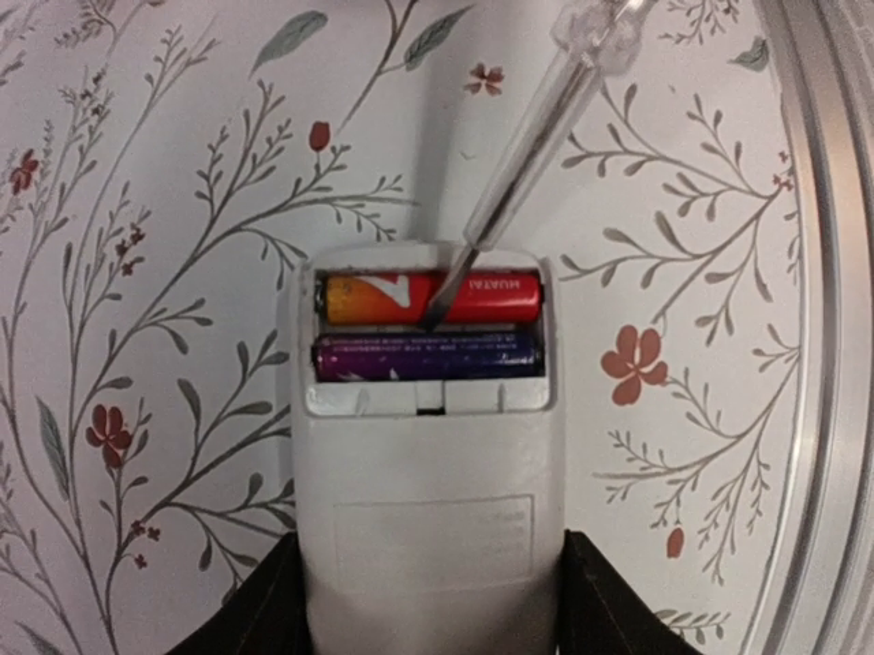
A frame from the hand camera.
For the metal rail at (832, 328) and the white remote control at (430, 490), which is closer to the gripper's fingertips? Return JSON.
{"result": "white remote control"}

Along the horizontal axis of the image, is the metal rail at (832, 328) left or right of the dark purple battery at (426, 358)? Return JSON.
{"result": "right"}

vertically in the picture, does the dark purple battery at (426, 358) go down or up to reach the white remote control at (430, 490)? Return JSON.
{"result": "down"}

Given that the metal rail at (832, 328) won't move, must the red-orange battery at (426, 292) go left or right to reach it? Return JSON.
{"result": "right"}

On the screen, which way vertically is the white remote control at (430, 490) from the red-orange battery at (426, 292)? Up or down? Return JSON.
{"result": "down"}

